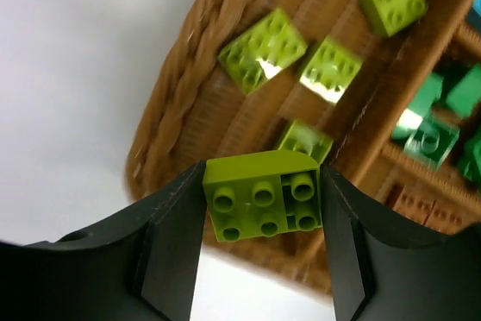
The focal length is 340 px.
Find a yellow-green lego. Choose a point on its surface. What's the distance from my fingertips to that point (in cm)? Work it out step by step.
Where the fingertips would meet: pixel (263, 173), depth: about 14.9 cm
Yellow-green lego: pixel (271, 46), depth: about 21.7 cm
Ahead = object depth - fingertip depth = 21.7 - 14.9 = 6.8 cm
Right of the fingertips: about 0.2 cm
Down from the fingertips: about -7.3 cm
Total distance = sqrt(ahead^2 + right^2 + down^2) = sqrt(6.8^2 + 0.2^2 + (-7.3)^2) = 10.0 cm
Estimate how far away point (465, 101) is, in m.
0.233
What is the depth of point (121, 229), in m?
0.079
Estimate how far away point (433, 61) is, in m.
0.201
